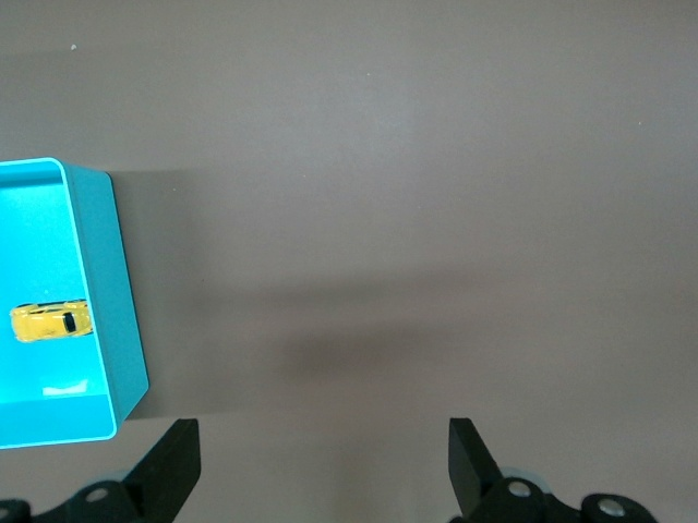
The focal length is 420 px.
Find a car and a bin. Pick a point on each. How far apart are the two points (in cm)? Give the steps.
Car: pixel (49, 320), depth ≈ 52.5 cm
Bin: pixel (121, 328), depth ≈ 52.1 cm
Difference in the image plane ≈ 9.4 cm
Depth difference = 52.5 - 52.1 = 0.4 cm
Distance = √(difference in the image plane² + depth difference²) = √(9.4² + 0.4²) = 9.4 cm
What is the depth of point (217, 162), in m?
0.530
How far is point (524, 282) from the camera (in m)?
0.559
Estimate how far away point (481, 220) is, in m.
0.543
